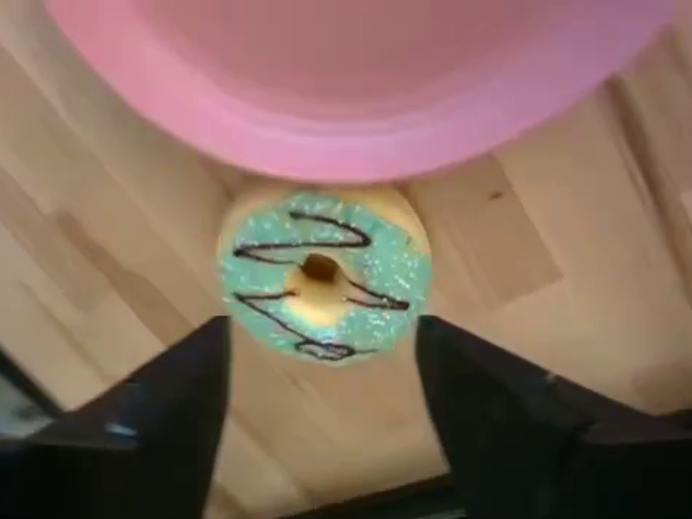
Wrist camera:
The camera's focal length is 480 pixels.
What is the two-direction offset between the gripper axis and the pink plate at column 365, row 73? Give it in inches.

0.6 in to the right, 2.4 in up

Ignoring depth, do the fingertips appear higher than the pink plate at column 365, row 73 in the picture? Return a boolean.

false

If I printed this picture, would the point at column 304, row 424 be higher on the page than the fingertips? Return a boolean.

false

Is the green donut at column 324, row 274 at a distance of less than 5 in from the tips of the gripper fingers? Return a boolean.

true

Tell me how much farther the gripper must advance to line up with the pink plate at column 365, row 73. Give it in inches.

about 3.0 in

